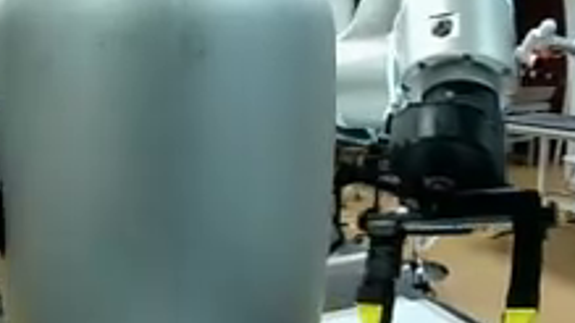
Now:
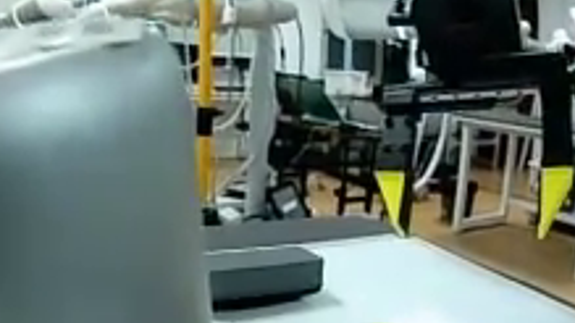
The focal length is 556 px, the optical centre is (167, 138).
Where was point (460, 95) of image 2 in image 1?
[439, 226]
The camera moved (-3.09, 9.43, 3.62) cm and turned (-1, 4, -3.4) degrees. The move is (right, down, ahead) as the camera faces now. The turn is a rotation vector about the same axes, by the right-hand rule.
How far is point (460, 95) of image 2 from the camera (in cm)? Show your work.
Same point in image 1: (439, 226)
Lens distortion: too large to triangulate
Estimated depth ≈ 32.9 cm
